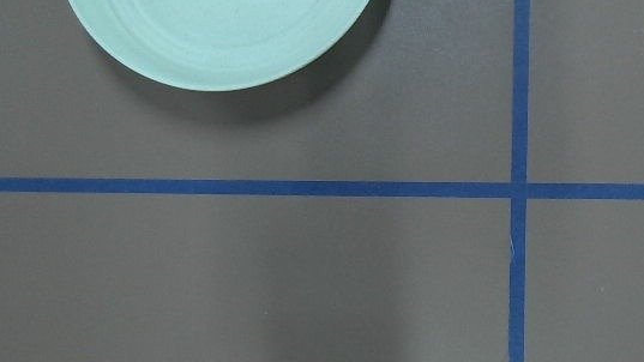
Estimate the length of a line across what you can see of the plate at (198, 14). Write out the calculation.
Actual size ≈ 18.6 cm
Opposite edges: (77, 15), (359, 15)
Size in the image = 359 - 77 = 282 px
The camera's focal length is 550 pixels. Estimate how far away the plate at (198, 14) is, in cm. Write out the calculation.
Distance from the camera = focal length * actual size / size in the image = 550 * 18.6 / 282 = 36.3 cm
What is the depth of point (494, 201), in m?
0.367
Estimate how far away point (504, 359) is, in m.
0.365
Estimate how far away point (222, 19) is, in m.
0.380
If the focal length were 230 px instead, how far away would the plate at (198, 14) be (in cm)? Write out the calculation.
Distance from the camera = focal length * actual size / size in the image = 230 * 18.6 / 282 = 15.2 cm
